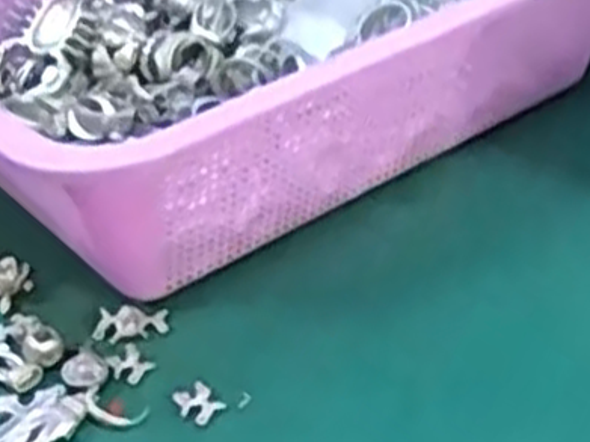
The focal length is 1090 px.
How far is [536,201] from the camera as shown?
41.4 cm

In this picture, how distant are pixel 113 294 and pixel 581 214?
0.576 ft

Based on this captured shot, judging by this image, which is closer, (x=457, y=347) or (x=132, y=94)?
(x=457, y=347)

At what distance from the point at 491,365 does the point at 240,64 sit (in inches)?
6.95

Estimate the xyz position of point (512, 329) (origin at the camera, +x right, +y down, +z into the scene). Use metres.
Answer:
(0.072, 0.036, 0.360)

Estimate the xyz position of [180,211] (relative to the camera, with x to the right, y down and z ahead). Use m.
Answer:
(-0.037, -0.003, 0.352)

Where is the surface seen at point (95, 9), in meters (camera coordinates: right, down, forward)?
(-0.087, -0.092, 0.470)

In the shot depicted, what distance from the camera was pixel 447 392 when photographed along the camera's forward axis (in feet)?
1.115

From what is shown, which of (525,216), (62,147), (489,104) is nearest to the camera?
(62,147)

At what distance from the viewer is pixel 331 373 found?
13.69 inches

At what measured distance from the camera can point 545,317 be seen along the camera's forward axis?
1.193ft

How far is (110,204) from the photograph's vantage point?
32.7 centimetres

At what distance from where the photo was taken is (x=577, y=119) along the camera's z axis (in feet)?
1.527

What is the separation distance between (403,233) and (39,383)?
0.471ft

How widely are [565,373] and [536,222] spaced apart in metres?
0.077

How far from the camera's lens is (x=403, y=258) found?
0.392 metres

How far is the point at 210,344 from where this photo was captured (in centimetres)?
36.3

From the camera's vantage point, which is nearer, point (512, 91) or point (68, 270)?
point (68, 270)

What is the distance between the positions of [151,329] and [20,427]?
2.27 inches

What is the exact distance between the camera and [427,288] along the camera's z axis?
0.378 m

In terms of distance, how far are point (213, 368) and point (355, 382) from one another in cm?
4.6

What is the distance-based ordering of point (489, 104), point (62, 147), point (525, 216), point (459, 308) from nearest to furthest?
point (62, 147), point (459, 308), point (525, 216), point (489, 104)

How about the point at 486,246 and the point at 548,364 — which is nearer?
the point at 548,364
